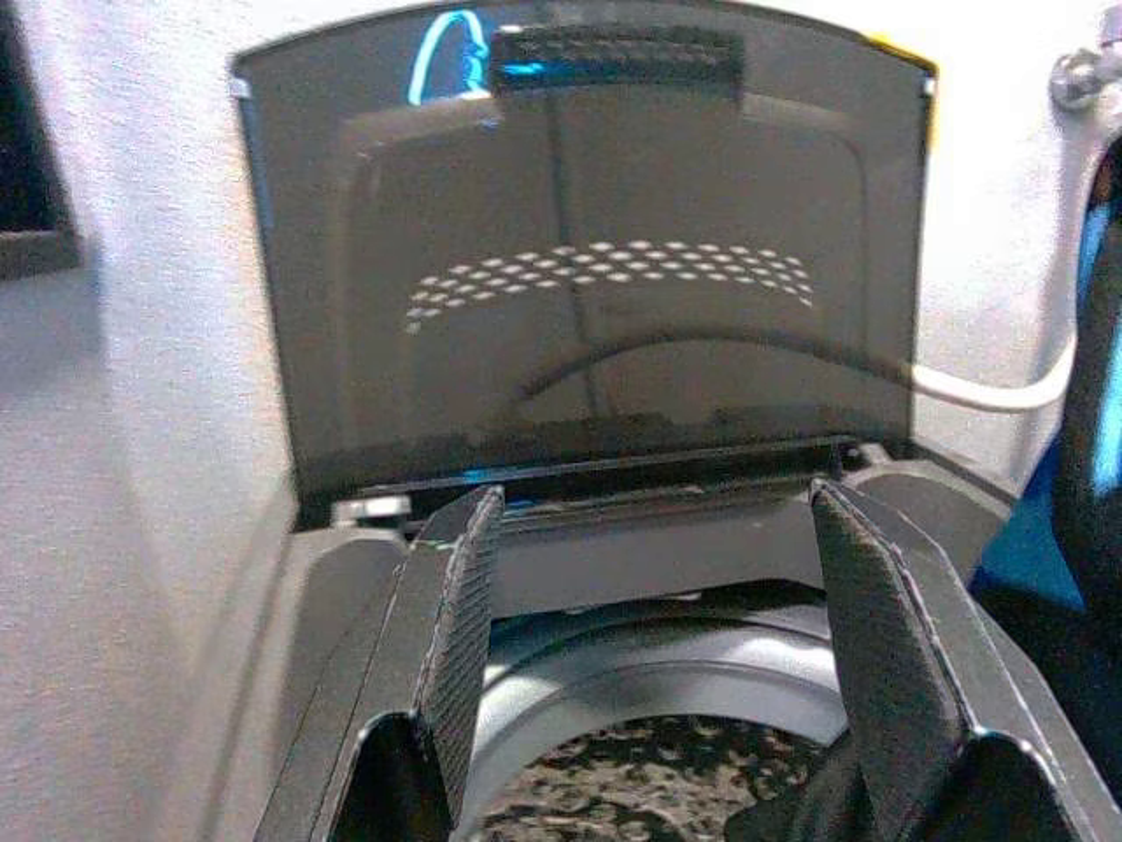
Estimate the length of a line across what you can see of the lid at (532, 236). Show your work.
True size ≈ 41.1 cm
Edges: (267, 263), (921, 198)
Size in the image = √((921 - 267)² + (263 - 198)²) = 657 px
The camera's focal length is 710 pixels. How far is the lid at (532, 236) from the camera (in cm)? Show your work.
Depth = focal length · true size / size in the image = 710 · 41.1 / 657 = 44.4 cm
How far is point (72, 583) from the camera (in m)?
0.479
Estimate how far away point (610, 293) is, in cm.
44.5
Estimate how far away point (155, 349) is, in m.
0.546
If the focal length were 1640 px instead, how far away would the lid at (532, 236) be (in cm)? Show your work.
Depth = focal length · true size / size in the image = 1640 · 41.1 / 657 = 102.6 cm
